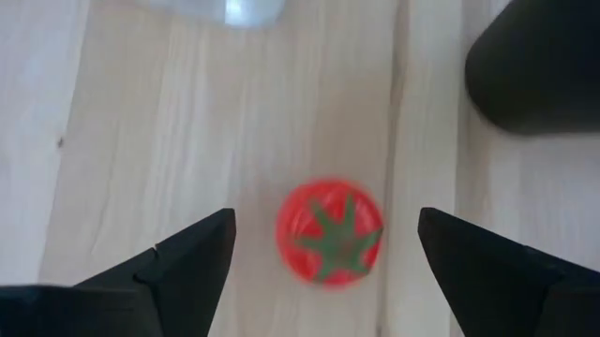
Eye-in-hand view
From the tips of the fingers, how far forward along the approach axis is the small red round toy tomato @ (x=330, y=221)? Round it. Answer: 0.02 m.
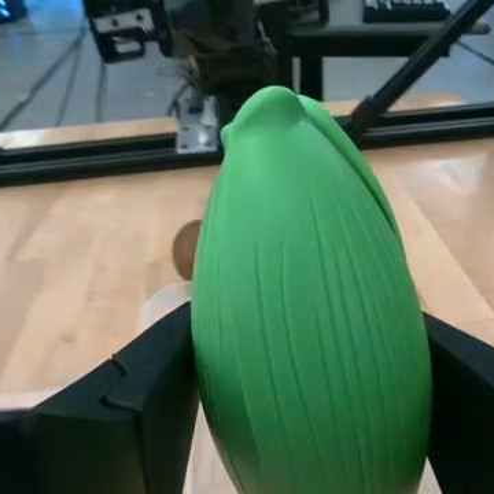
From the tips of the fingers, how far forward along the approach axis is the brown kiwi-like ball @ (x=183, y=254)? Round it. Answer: 0.25 m.
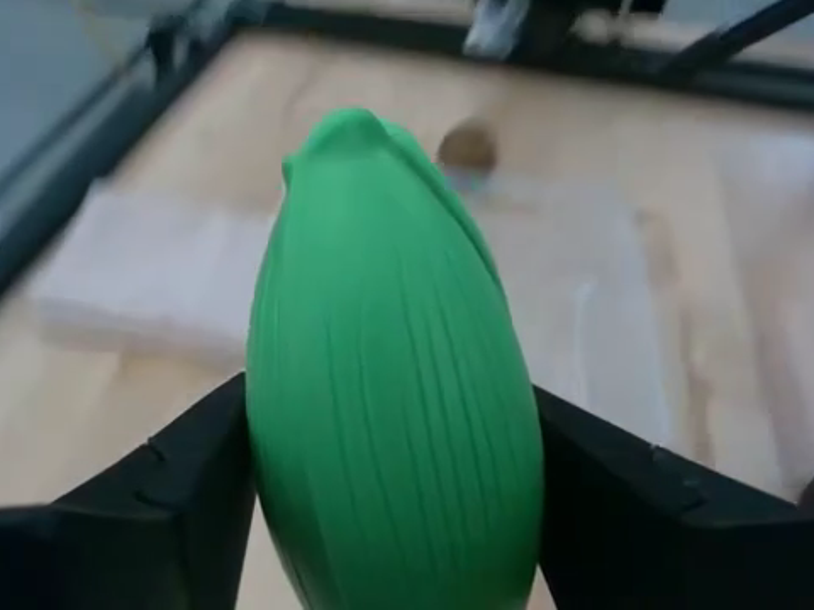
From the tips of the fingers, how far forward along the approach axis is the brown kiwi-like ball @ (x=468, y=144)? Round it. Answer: 0.39 m.
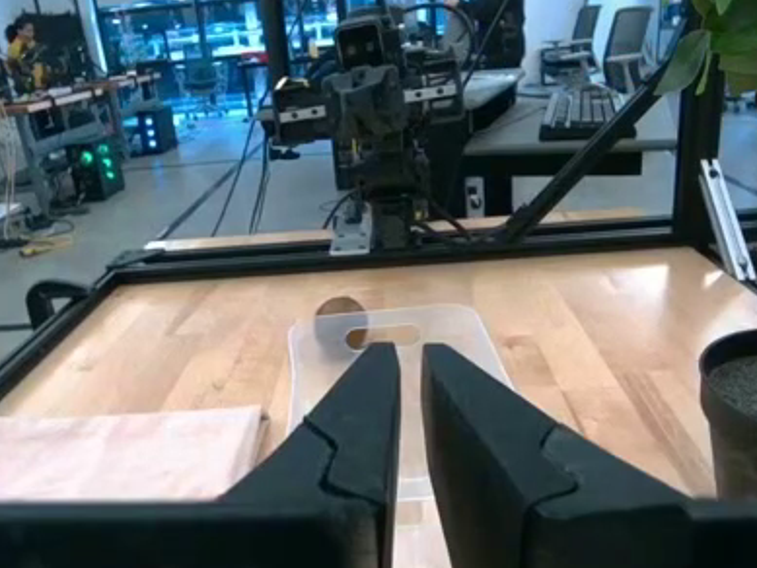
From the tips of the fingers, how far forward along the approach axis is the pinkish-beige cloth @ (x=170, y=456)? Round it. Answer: 0.27 m.
